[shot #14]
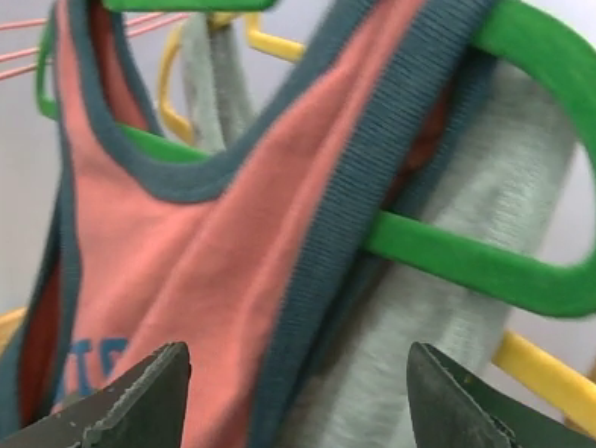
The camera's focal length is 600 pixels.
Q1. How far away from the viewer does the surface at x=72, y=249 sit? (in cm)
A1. ~33 centimeters

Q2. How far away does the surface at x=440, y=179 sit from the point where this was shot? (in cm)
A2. ~17 centimeters

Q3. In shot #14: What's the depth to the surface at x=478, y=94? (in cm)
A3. ~15 centimeters

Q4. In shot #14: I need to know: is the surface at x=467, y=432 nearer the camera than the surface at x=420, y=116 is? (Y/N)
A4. Y

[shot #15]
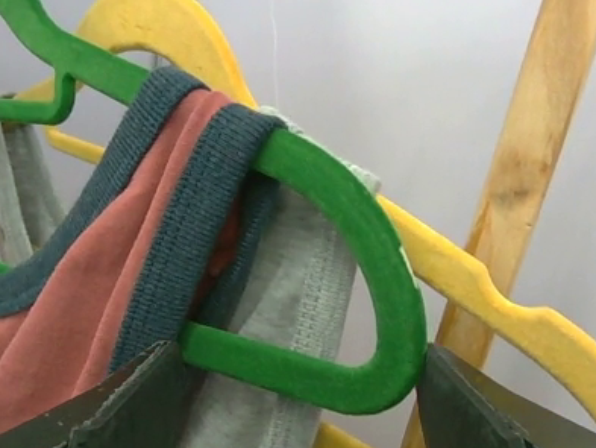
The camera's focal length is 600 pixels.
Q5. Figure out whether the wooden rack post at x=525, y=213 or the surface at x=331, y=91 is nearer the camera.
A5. The wooden rack post at x=525, y=213

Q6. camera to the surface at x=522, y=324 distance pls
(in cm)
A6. ~13 centimeters

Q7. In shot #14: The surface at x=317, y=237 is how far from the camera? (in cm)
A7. ~16 centimeters

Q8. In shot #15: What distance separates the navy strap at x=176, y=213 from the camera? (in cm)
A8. ~15 centimeters

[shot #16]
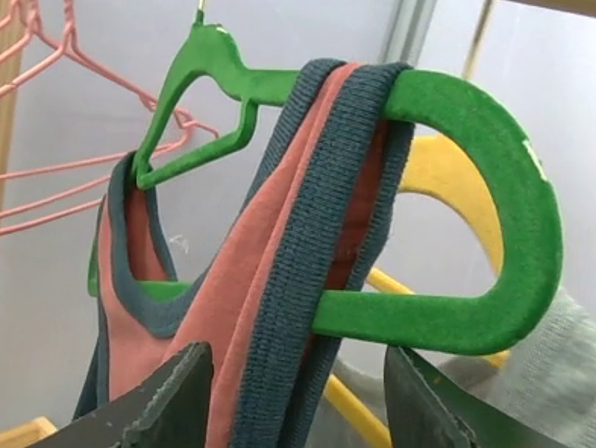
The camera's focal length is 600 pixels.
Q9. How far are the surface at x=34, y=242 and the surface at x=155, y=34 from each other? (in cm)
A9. ~24 centimeters

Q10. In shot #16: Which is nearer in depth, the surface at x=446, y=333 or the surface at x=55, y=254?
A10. The surface at x=446, y=333

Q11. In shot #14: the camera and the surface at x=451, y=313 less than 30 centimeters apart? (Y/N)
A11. Y

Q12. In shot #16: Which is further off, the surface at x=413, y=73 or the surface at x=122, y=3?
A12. The surface at x=122, y=3

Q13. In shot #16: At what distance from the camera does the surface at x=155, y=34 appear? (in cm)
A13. ~58 centimeters

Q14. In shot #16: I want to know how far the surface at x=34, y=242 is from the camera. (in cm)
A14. ~61 centimeters

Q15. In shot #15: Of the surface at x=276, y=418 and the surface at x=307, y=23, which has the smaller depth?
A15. The surface at x=276, y=418

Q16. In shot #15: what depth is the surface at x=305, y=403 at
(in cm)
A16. ~16 centimeters

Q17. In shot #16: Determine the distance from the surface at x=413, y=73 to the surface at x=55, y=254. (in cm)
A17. ~56 centimeters

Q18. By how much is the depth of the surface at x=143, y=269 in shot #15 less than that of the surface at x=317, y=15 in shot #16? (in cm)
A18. 46 centimeters

